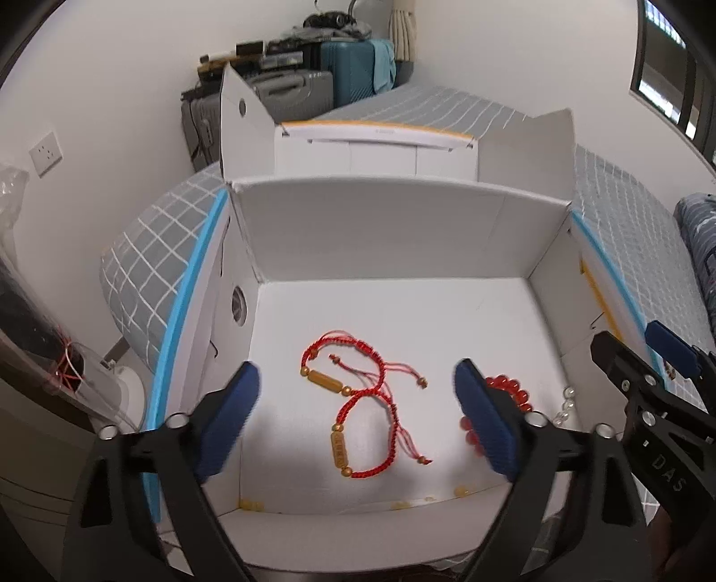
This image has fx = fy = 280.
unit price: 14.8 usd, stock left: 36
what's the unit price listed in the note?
the unit price is 14.8 usd.
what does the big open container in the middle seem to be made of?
white cardboard
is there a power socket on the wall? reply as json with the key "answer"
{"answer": "yes"}
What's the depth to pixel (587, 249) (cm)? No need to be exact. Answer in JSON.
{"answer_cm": 20}
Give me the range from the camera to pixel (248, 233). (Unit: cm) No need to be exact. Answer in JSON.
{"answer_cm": 23}
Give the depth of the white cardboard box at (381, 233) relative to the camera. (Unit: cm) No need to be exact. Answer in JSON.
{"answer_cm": 24}
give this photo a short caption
bracelets in an open box
